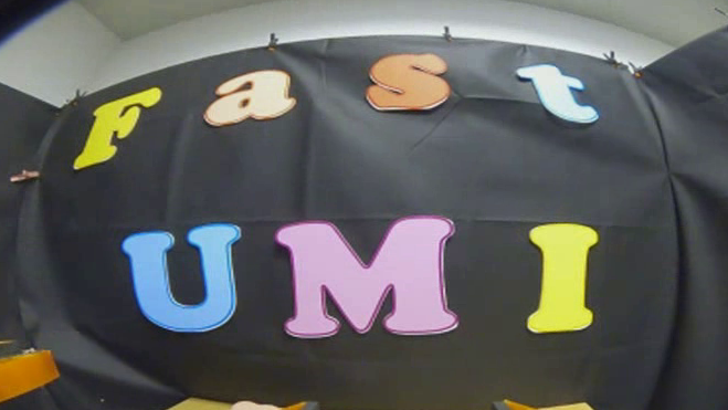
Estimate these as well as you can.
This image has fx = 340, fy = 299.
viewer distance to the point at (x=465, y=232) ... 65.0 cm
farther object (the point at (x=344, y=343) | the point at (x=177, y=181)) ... the point at (x=177, y=181)
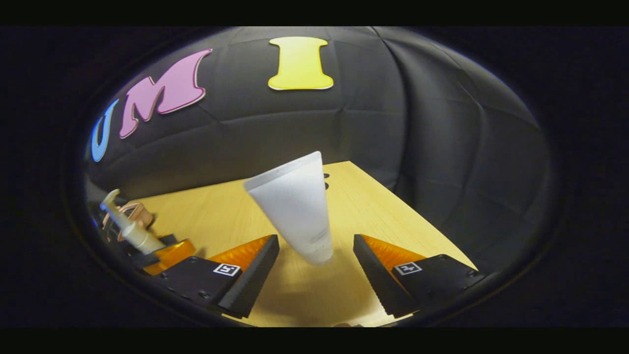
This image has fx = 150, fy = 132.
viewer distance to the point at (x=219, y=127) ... 28.0 cm
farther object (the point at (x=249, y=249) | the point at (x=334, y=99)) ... the point at (x=334, y=99)
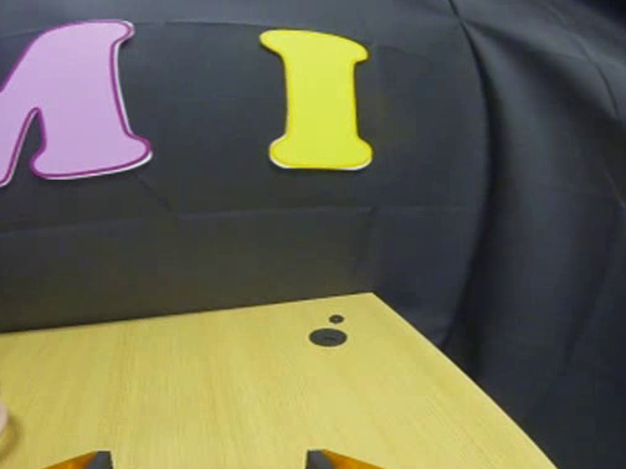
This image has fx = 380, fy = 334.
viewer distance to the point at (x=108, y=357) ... 42.9 cm
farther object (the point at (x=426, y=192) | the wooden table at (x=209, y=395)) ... the point at (x=426, y=192)
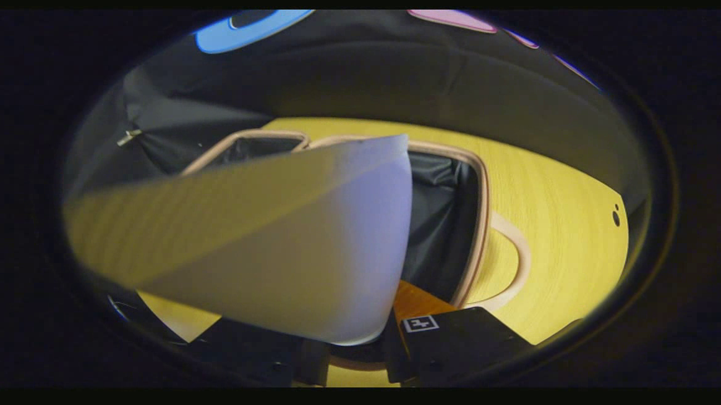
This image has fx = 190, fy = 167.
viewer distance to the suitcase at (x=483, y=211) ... 14.5 cm
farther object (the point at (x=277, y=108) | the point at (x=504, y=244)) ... the point at (x=277, y=108)
